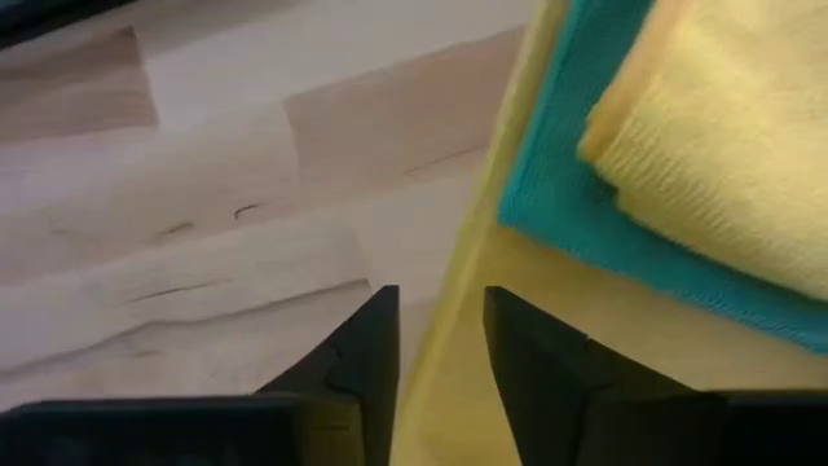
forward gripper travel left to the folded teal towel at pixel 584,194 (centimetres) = 3
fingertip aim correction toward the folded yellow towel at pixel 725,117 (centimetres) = right by 7 / up by 5
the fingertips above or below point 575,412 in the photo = above
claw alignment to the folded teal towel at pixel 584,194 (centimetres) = right by 4 / up by 2
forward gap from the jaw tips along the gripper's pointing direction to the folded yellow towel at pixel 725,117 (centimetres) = 1
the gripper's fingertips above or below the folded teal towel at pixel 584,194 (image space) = below
